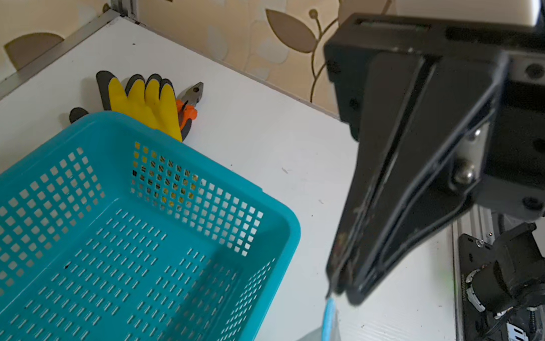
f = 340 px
Q1. So how far away from us is pixel (248, 172) in this picture, in millimeters? Digits only.
A1. 532

Q2. What is the distance between pixel (248, 172) and pixel (173, 13), measured point to point, in millimeters? Digits only.
A2. 391

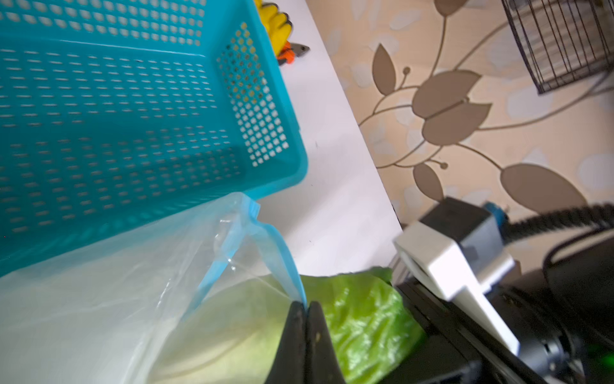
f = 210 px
Q3. So how far away from us is pixel (121, 98) in this picture, in millimeters? Digits only.
A3. 257

Q4. What is the distance between pixel (277, 342) and pixel (411, 247), measured point to point, in millimeters? Digits only.
A4. 90

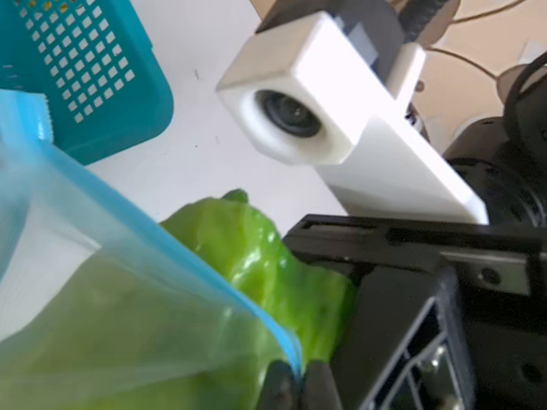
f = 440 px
Q5. So how far away from us is pixel (395, 215) in this picture, in millimeters? Digits only.
A5. 161

Q6. What is the distance between pixel (345, 7) and pixel (106, 26), measured point to point, in millimeters? Digits only.
A6. 282

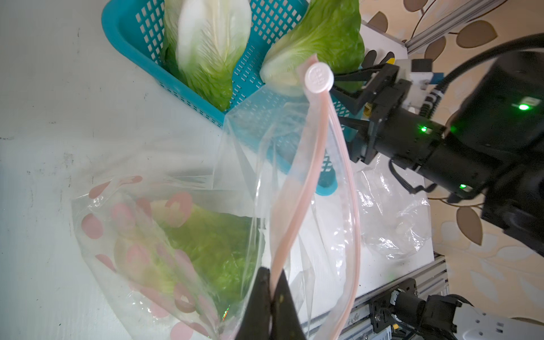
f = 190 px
Q7. So how far away from us is pixel (408, 162) in this picture, in millimeters? Digits only.
A7. 233

Q8. What is the distance between pixel (408, 162) and pixel (220, 57), measured point to point, in millimeters? Digits only.
A8. 261

